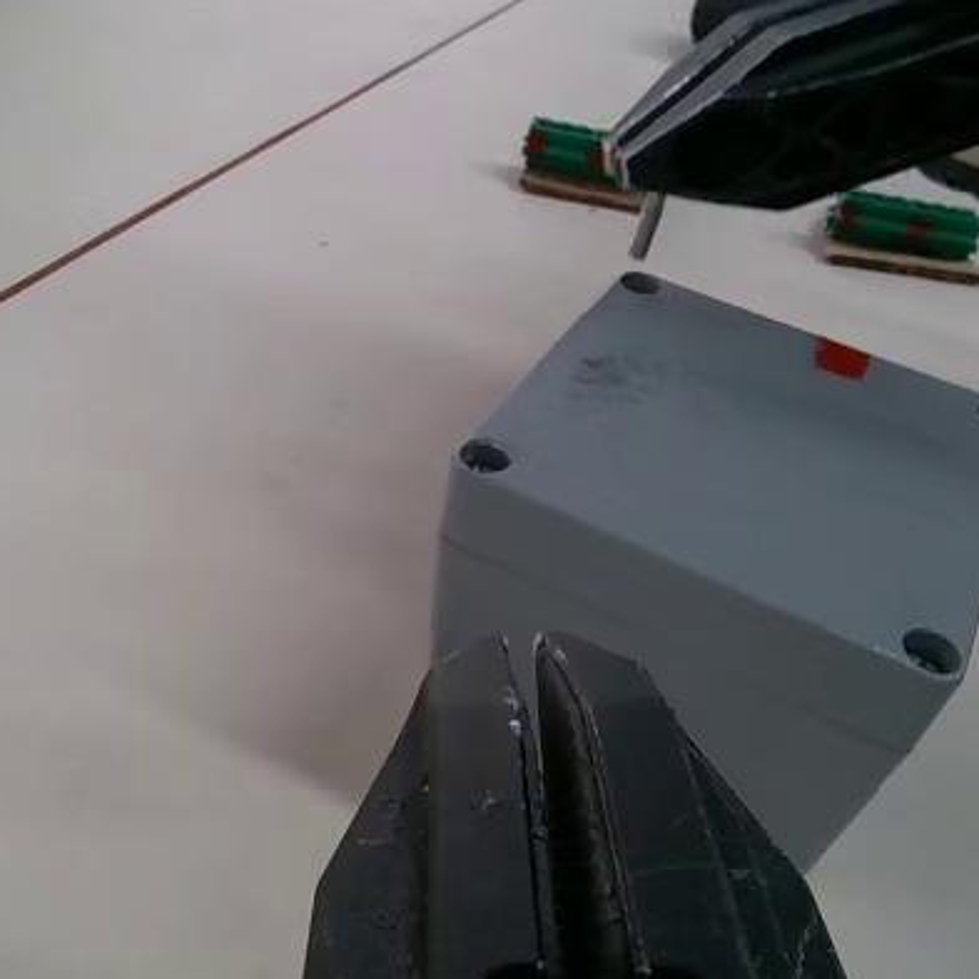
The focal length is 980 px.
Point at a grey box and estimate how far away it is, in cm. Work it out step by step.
Position in the image: (768, 526)
Opposite edges: (504, 402), (963, 669)
Span in the image = √((963 - 504)² + (669 - 402)²) = 531 px
Physical span ≈ 7.5 cm
Depth = focal length · physical span / span in the image = 980 · 7.5 / 531 = 13.8 cm
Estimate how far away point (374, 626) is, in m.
0.19
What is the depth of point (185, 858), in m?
0.15
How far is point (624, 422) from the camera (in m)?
0.15
